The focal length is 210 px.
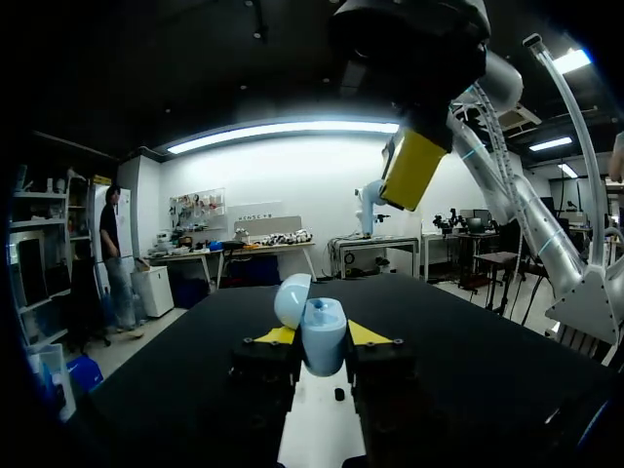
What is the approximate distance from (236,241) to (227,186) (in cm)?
97.2

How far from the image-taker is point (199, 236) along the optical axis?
2.928 m

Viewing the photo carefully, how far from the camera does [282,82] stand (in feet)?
7.400

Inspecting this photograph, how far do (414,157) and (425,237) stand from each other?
9.819ft

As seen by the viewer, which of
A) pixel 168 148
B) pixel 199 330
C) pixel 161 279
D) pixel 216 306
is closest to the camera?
pixel 199 330

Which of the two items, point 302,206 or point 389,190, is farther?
point 302,206

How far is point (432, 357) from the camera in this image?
234 mm

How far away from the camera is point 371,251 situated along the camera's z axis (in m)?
3.110

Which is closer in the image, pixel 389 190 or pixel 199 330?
pixel 389 190

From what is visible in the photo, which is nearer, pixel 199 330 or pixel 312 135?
pixel 199 330

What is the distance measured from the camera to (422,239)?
286.1 centimetres

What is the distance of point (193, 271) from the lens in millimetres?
2794

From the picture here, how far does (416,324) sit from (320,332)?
0.328 meters

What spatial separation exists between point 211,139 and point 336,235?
2490mm

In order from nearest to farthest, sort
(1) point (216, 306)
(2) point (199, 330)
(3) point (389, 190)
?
(3) point (389, 190)
(2) point (199, 330)
(1) point (216, 306)

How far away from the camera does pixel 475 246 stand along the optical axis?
2.808 metres

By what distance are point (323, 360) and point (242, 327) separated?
0.355 m

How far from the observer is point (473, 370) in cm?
17.7

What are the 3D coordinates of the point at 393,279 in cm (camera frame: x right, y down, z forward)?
(22.6, 11.4, 66.2)

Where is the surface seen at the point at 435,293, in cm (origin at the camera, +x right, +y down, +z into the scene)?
(28.8, 12.8, 48.0)

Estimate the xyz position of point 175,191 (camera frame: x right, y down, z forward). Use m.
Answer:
(-2.700, -0.962, 2.847)

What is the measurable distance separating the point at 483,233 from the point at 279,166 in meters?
3.256

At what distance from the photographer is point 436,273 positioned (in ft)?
10.695
